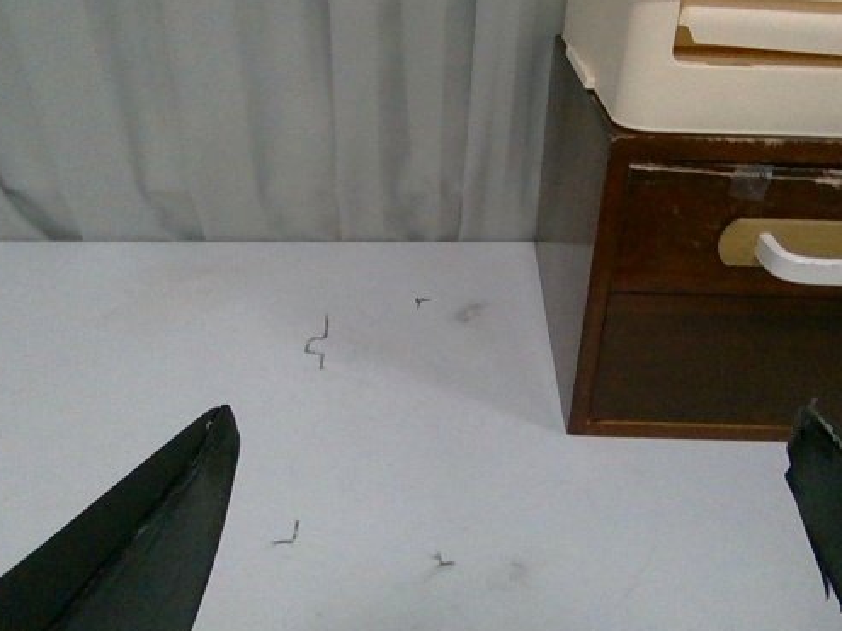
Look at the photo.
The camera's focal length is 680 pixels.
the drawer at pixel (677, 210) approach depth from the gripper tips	0.266 meters
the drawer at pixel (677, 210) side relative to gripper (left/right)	Right
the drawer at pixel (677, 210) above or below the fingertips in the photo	Above
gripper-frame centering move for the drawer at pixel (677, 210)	Right 0.126 meters / down 0.089 meters
